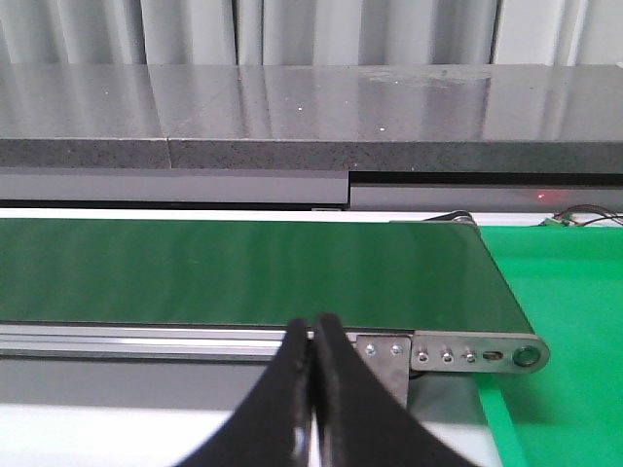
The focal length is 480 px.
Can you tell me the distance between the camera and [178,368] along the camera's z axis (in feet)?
1.213

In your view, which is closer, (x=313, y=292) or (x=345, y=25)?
(x=313, y=292)

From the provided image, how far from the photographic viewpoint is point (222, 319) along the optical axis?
30.9 centimetres

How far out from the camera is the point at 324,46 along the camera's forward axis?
106.2cm

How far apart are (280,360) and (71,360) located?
13.68 inches

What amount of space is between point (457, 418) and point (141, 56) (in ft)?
3.495

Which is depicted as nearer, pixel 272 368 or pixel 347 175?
pixel 272 368

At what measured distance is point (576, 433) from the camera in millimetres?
307

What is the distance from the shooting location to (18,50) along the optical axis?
3.754 ft

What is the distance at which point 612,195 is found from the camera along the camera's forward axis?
1.928 ft

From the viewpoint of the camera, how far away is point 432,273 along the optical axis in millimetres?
354

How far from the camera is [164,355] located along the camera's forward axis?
31.4 cm

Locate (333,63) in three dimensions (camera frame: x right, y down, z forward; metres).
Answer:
(0.056, -0.356, 1.079)

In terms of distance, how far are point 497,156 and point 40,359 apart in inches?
19.77

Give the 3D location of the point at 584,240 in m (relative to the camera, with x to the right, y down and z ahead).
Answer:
(0.279, 0.019, 0.488)

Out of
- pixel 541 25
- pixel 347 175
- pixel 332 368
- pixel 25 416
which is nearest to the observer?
pixel 332 368

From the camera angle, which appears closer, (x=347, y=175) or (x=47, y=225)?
(x=47, y=225)

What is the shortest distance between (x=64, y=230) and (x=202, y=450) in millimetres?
409

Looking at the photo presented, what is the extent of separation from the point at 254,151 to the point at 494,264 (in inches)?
12.52

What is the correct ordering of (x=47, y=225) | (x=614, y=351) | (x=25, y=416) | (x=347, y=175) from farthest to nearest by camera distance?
(x=347, y=175) > (x=47, y=225) > (x=614, y=351) > (x=25, y=416)

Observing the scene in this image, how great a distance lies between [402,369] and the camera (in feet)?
0.996

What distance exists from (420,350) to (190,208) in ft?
1.364

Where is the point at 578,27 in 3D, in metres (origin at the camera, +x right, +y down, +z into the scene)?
(0.572, -0.412, 1.023)
